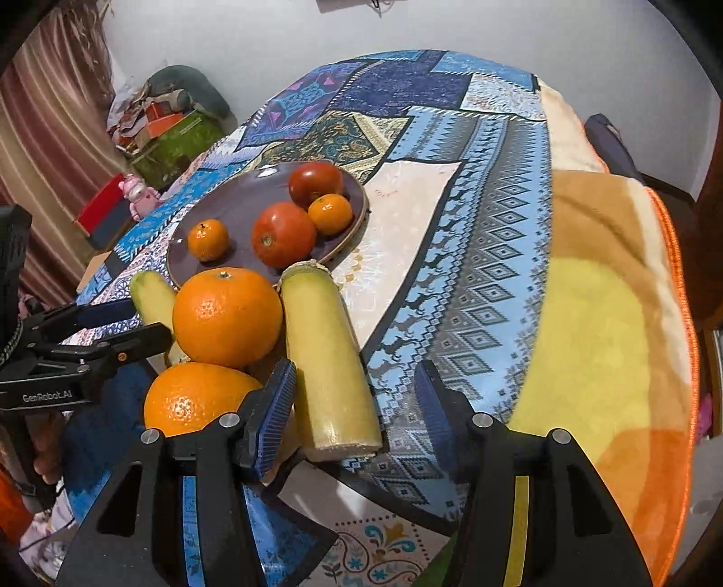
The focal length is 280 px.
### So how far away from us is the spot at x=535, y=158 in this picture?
18.4 cm

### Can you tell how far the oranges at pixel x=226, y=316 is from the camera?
12.1 cm

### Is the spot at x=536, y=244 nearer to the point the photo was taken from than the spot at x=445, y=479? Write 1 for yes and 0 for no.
0

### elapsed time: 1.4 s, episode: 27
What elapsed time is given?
The elapsed time given is 1.4 s.

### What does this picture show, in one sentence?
It shows a black gripper over a patterned cloth with fruit, vegetables and a round plate on it.

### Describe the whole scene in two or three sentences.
A black gripper reaches over a patterned, mostly blue cloth where two large oranges and a pale green, cylindrical piece of produce lie near a dark round plate. The plate holds tomatoes and small orange fruits. An orange and yellow cloth lies to the right, with a curtain and a pile of assorted items in the left background.

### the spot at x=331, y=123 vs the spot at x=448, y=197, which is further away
the spot at x=331, y=123

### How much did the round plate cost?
The photo can't show what the plate cost, so I can't tell.

